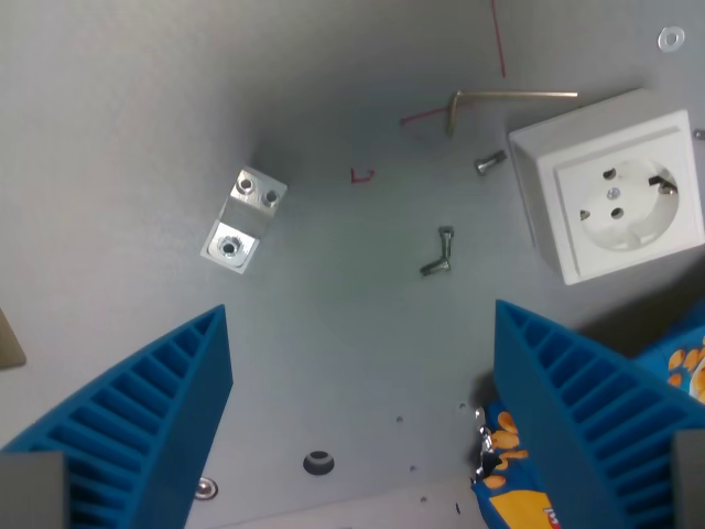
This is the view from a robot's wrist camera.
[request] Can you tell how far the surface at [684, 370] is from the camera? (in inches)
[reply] about 12.8 inches
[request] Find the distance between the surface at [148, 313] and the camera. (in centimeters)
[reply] about 34.8 centimeters
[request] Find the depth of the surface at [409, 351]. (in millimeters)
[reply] about 363 millimeters
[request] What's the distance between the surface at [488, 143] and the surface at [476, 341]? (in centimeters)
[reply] about 10.8 centimeters
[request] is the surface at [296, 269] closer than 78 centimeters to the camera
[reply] yes
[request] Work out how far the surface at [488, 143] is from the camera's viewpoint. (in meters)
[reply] about 0.314 meters
